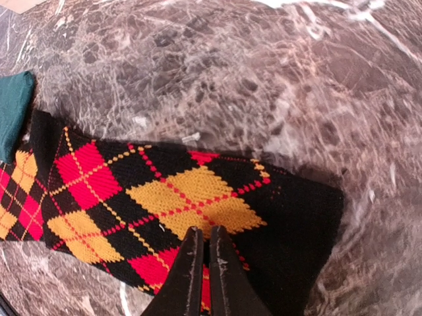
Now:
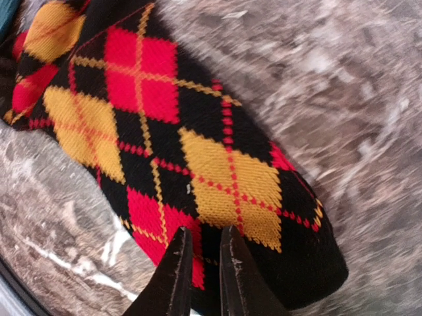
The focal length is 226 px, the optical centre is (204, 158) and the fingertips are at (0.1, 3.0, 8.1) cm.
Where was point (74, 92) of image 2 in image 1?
[62, 215]
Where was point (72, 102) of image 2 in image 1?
[65, 223]
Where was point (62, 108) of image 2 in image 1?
[62, 229]
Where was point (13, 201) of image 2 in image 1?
[36, 288]
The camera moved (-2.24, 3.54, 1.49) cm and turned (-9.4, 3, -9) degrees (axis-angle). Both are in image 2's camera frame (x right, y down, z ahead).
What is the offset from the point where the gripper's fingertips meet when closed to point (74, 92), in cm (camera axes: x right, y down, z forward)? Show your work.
Match in image 1: (62, 215)
Lens distortion: too large to triangulate
Estimated depth ≈ 10.1 cm
Right of the camera ≈ -6.8 cm
Down from the camera ≈ -3.5 cm
Offset = (right, down, depth) − fingertips = (-6.8, -3.5, 10.1) − (0.1, 3.0, 8.1) = (-6.9, -6.5, 2.0) cm
Between the fingers? no
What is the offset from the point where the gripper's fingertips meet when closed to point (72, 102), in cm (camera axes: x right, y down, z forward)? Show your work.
Match in image 1: (65, 223)
Lens distortion: too large to triangulate
Estimated depth ≈ 10.2 cm
Right of the camera ≈ -6.9 cm
Down from the camera ≈ -2.9 cm
Offset = (right, down, depth) − fingertips = (-6.9, -2.9, 10.2) − (0.1, 3.0, 8.1) = (-7.0, -5.9, 2.1) cm
Between the fingers? no
